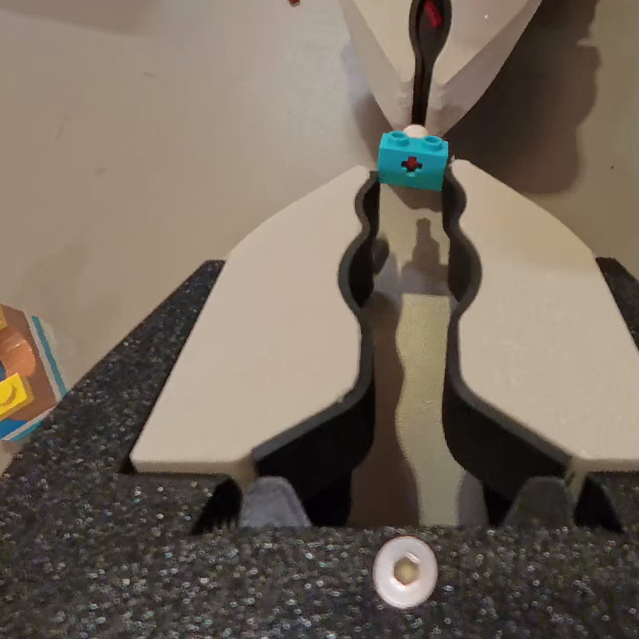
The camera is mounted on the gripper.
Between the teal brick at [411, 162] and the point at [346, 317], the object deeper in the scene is the teal brick at [411, 162].
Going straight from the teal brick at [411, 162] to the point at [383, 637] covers 9.5 centimetres.
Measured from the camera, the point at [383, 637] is 5.2 centimetres away.
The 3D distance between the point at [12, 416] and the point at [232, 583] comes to 12.7 centimetres.
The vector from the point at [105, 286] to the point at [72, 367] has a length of 2.5 centimetres.
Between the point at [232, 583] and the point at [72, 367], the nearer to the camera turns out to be the point at [232, 583].
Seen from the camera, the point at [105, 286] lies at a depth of 18.5 centimetres.
